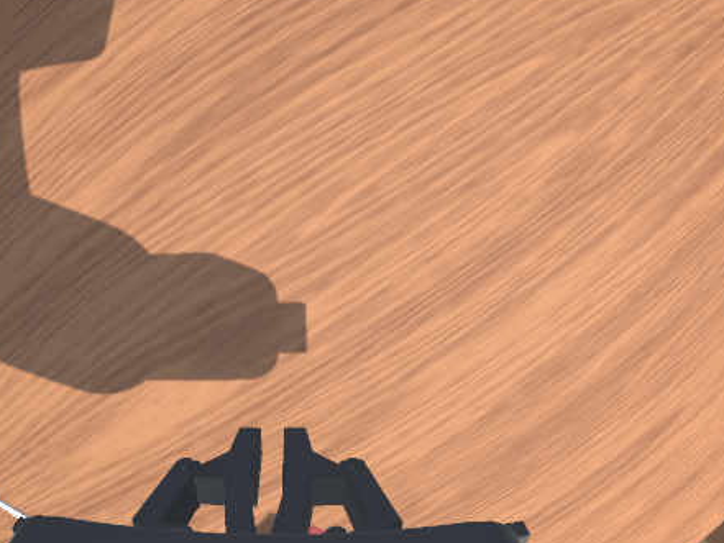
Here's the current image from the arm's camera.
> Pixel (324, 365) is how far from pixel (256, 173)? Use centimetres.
~8.7 cm
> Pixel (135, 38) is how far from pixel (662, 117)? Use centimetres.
~24.4 cm
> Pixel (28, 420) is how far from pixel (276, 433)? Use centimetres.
~12.8 cm
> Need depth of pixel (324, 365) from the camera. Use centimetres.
~20.5 cm
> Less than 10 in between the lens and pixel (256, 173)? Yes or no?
Yes
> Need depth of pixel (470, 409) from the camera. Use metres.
~0.224 m
